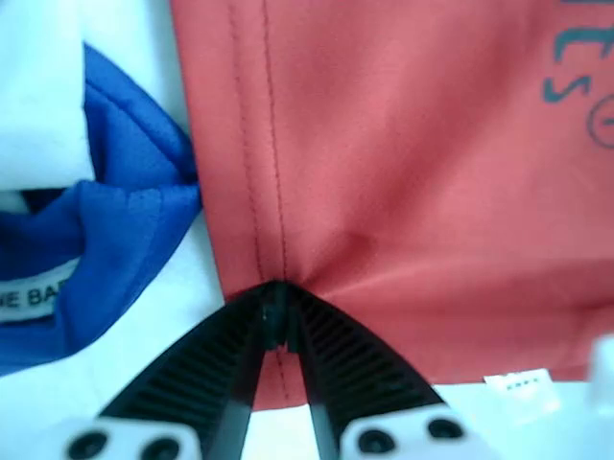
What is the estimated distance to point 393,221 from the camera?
0.377 ft

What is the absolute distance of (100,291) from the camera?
0.324 ft

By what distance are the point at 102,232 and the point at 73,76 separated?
3.2 cm

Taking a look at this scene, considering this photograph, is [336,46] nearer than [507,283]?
Yes

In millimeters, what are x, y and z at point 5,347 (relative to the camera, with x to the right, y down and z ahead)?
(-63, 24, 90)

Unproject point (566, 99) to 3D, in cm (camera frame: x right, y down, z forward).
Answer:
(6.2, -3.2, 10.5)

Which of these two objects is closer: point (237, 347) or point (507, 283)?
point (237, 347)

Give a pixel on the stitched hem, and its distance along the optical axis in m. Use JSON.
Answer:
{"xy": [270, 211], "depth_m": 0.109}

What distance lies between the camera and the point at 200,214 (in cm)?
11.0

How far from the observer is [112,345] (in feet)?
0.428

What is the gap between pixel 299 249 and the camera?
0.115 metres

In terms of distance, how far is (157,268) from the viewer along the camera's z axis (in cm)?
10.4

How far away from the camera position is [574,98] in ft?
0.344

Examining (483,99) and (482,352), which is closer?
(483,99)

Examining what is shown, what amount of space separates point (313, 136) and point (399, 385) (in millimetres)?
58

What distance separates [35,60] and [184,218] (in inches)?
1.63

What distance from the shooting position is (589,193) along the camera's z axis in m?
0.116

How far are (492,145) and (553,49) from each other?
2.4 centimetres
